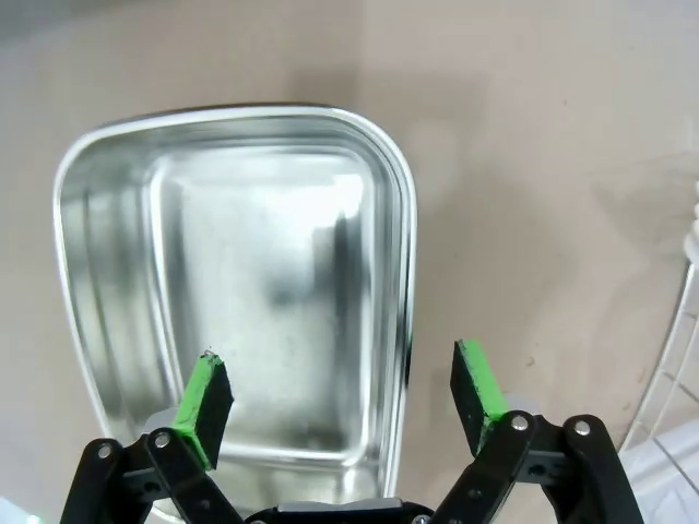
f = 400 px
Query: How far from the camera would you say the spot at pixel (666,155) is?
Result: The depth is 14.5 centimeters.
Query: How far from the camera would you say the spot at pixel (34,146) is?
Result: The depth is 16.8 centimeters.
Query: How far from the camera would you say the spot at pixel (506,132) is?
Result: The depth is 15.2 centimeters.
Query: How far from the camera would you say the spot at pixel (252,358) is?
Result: The depth is 19.2 centimeters.
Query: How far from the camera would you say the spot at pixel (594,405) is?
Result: The depth is 18.6 centimeters.
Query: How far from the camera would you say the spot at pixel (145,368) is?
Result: The depth is 18.0 centimeters.
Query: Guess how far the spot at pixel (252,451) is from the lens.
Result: Depth: 21.2 centimeters.
